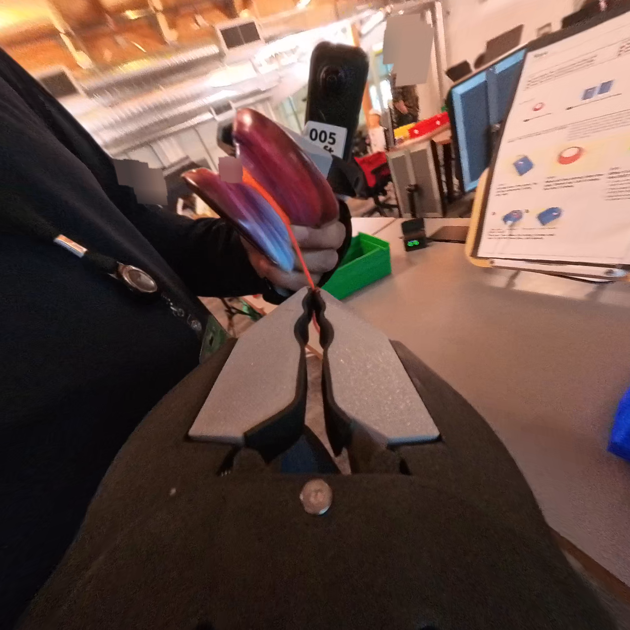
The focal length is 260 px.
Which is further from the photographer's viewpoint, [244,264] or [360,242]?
[360,242]

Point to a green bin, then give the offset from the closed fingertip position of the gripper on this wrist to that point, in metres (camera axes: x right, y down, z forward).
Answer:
(365, 262), offset (0.151, -0.144, 0.643)

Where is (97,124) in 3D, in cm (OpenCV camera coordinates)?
(-375.6, -328.5, 456.7)

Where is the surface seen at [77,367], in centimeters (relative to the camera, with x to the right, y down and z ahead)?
(-14.0, 3.1, 15.6)

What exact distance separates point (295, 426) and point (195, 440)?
2.5 centimetres

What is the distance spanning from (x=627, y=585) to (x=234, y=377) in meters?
0.42

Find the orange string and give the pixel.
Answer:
(306, 270)

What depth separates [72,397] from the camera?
5.85 inches

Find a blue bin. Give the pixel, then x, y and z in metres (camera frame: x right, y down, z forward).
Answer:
(620, 430), at (0.331, 0.125, 0.286)

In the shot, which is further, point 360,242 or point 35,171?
point 360,242

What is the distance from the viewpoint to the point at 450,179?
2.98 m

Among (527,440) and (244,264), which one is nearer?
(244,264)

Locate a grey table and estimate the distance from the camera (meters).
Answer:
(477, 341), 0.521 meters

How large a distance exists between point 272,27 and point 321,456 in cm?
629.4

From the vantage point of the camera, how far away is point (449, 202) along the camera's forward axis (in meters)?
3.06

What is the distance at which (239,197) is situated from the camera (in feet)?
0.30

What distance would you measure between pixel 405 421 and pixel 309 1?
6.87 meters

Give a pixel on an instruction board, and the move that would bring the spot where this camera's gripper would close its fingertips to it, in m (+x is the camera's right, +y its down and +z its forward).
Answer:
(559, 143), offset (0.479, -0.322, 0.365)

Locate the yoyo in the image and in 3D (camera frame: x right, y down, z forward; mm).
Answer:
(279,170), at (-12, -48, 88)

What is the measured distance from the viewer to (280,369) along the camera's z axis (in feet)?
0.27

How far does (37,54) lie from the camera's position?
3400 mm

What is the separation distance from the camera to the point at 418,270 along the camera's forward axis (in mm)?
806

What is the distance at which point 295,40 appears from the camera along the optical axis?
457.4 centimetres
